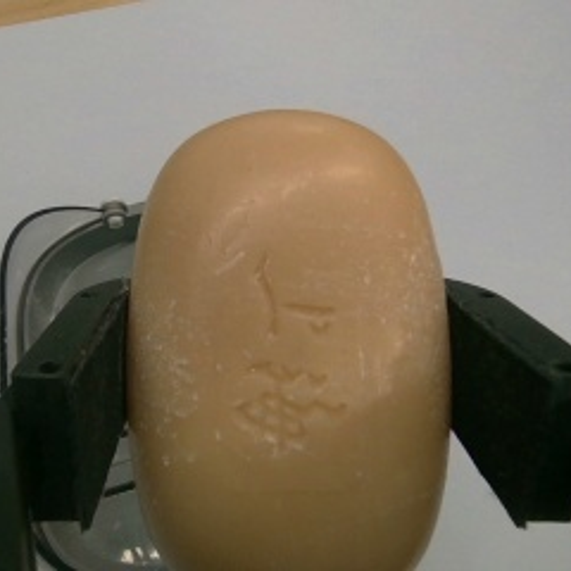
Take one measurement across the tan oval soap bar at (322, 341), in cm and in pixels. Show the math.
Actual size ≈ 5.2 cm
Edge pixels: (129, 341), (446, 341)
Size in the image = 446 − 129 = 317 px
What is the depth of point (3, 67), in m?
0.30
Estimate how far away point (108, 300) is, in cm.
8.8
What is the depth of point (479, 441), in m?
0.08
